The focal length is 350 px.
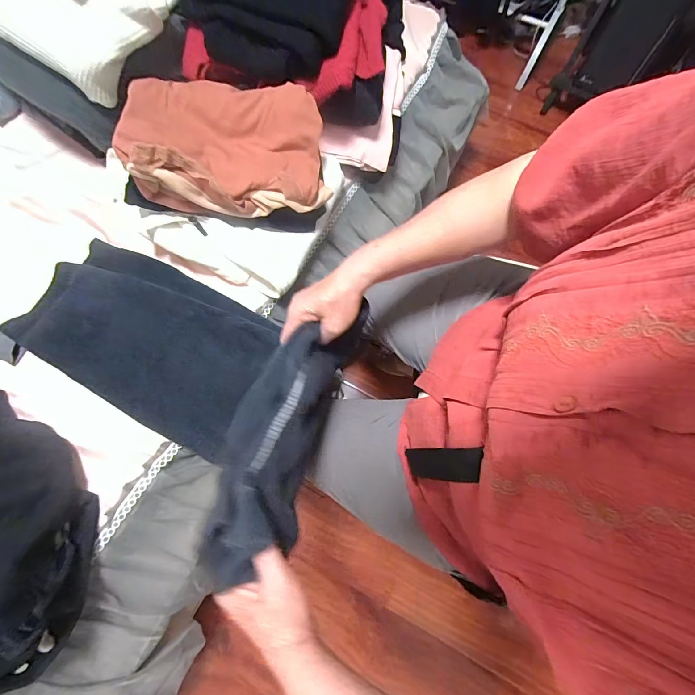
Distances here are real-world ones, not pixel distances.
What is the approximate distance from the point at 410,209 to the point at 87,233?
2.077ft

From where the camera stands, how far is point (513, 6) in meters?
1.25

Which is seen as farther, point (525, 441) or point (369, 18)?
point (369, 18)

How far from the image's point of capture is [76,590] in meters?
0.47

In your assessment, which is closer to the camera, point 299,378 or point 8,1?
point 299,378

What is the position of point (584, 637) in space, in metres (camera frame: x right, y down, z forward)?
(0.122, 0.150, 0.183)

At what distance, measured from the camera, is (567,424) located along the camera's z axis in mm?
225

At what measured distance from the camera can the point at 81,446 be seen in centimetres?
52.0

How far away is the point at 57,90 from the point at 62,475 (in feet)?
1.94

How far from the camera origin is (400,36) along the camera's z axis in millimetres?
740

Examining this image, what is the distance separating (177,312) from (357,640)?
33.50 inches

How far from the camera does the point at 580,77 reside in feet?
4.10

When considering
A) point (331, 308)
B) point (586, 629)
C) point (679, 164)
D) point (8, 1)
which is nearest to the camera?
point (586, 629)

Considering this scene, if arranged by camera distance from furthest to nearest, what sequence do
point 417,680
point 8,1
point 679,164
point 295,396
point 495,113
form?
point 495,113 → point 417,680 → point 8,1 → point 295,396 → point 679,164

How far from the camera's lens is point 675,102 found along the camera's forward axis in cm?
22.5

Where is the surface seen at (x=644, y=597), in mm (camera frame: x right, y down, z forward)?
(137, 115, 162)

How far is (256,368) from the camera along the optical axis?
0.55 m

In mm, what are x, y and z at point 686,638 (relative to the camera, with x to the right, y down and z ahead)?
(142, 122, 147)

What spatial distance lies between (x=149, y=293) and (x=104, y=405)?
0.18 metres

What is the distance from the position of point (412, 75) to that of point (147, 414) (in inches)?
33.77

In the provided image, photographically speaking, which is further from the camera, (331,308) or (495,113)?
(495,113)

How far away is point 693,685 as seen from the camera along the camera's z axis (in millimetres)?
144

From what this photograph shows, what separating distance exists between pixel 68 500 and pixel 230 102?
24.62 inches
